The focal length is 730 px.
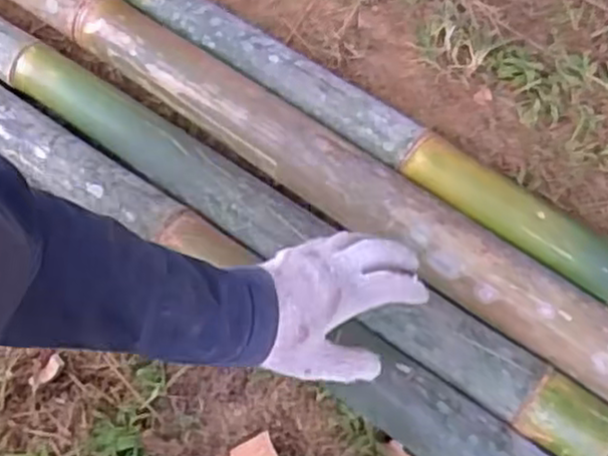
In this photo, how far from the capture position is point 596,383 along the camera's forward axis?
2.254 feet

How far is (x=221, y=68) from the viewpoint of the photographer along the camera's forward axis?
0.822m

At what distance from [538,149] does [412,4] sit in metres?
0.257

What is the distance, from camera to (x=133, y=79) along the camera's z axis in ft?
2.794

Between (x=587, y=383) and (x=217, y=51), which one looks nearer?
(x=587, y=383)

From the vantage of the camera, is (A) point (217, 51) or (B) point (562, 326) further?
(A) point (217, 51)

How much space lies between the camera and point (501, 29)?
93.1 cm

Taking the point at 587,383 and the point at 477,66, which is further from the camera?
the point at 477,66

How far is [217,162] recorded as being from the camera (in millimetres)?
789

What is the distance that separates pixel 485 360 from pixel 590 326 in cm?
9.6

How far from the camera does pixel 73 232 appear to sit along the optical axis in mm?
474

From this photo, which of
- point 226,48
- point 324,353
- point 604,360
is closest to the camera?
point 324,353

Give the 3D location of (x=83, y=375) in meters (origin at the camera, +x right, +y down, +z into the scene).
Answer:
(-0.220, 0.142, 0.732)

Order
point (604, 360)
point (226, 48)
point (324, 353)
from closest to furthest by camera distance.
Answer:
point (324, 353)
point (604, 360)
point (226, 48)

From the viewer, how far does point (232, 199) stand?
2.476 ft

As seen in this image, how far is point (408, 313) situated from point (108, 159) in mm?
352

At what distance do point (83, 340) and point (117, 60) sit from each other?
41.6 cm

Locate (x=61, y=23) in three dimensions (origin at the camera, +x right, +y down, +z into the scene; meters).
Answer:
(-0.308, -0.259, 0.872)

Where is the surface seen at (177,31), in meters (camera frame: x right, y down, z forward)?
(-0.157, -0.244, 0.864)

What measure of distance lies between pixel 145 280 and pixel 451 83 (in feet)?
1.731

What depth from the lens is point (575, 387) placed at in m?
0.687

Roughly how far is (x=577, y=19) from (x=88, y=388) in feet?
2.448

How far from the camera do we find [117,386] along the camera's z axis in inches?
28.65
